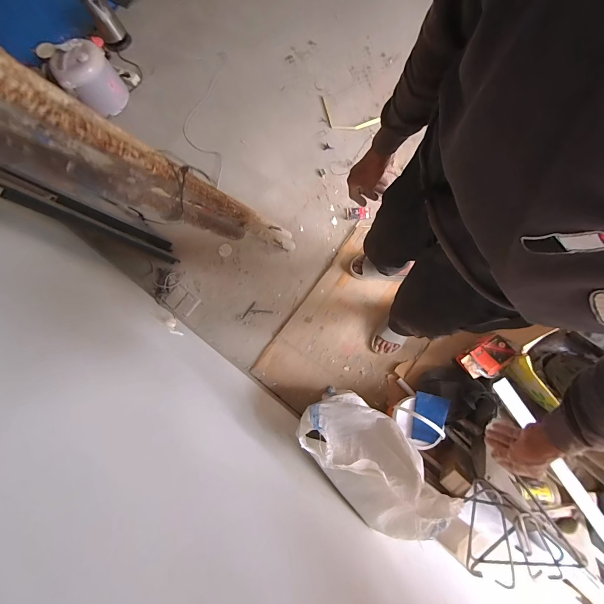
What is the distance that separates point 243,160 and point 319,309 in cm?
81.3

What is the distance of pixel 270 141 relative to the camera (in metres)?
1.41

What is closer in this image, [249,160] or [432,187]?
[432,187]

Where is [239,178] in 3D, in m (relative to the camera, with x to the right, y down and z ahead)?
(-0.292, -0.579, 1.340)

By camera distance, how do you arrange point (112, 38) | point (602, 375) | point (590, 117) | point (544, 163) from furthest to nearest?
point (112, 38)
point (602, 375)
point (544, 163)
point (590, 117)

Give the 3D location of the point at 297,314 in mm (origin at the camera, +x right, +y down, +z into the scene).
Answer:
(-19, 54, 1224)

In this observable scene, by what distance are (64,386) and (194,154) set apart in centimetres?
114.3

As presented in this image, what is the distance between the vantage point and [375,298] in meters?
1.18

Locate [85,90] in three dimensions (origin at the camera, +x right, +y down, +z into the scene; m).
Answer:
(-1.028, -1.006, 1.362)

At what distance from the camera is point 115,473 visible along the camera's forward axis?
1.972 feet

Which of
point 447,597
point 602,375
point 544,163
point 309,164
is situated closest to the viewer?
point 544,163

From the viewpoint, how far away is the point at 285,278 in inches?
49.73

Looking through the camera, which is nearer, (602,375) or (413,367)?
(602,375)

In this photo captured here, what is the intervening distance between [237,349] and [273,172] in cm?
84.2

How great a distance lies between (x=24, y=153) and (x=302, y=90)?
157.6 centimetres

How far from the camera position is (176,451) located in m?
0.67

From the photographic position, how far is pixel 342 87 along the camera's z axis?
4.737 ft

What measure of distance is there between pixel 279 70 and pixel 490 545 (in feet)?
6.95

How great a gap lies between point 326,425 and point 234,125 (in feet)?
4.78

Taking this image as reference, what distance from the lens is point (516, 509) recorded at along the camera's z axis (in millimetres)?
701

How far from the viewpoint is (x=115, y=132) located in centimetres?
48.4

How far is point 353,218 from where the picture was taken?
50.87 inches

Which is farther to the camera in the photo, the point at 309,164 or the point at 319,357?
the point at 309,164
